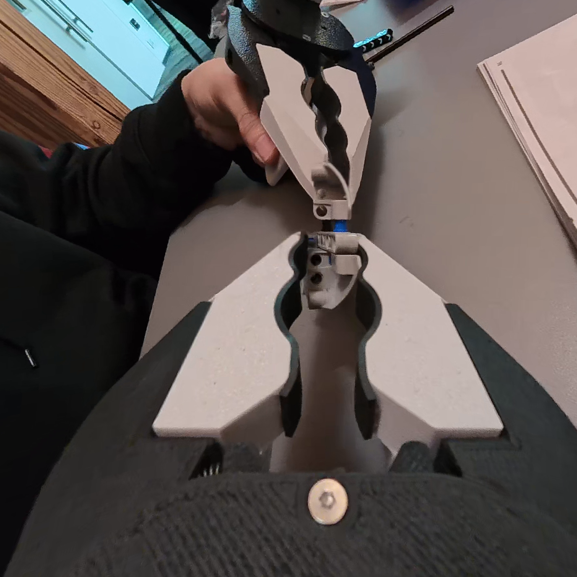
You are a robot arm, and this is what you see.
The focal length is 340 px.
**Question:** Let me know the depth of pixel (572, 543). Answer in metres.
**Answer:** 0.047 m

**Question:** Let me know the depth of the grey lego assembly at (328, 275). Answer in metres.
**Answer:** 0.125 m

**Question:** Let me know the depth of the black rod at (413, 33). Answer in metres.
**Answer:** 0.257 m

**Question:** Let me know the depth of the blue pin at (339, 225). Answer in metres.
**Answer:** 0.130 m

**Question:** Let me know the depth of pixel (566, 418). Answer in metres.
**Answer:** 0.061 m

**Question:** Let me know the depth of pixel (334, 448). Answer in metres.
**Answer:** 0.154 m

